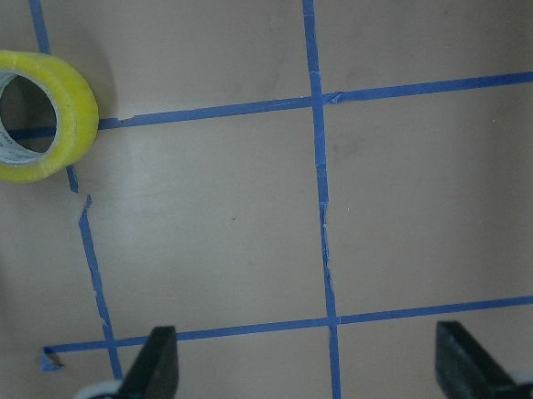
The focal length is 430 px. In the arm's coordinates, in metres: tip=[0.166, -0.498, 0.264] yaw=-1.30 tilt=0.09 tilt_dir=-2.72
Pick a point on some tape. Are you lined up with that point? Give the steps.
Tape: at (2, 158)
Spot straight below the gripper: (281, 184)
Offset right in the picture ≈ -0.247 m
Offset up in the picture ≈ 0.038 m
Picture right, in the arm's axes = (cos(yaw), sin(yaw)) = (cos(-1.30), sin(-1.30)) = (0.267, -0.964)
Picture up, in the arm's axes = (-sin(yaw), cos(yaw)) = (0.964, 0.267)
Move = offset right * picture right + offset up * picture up = -0.247 * (0.267, -0.964) + 0.038 * (0.964, 0.267) = (-0.029, 0.248) m
Goal = tip + move = (0.166, -0.498) + (-0.029, 0.248) = (0.137, -0.250) m
Distance to move = sqrt((-0.029)^2 + 0.248^2) = 0.250 m
Lined up (within 0.02 m)? 0.250 >= 0.02, so no
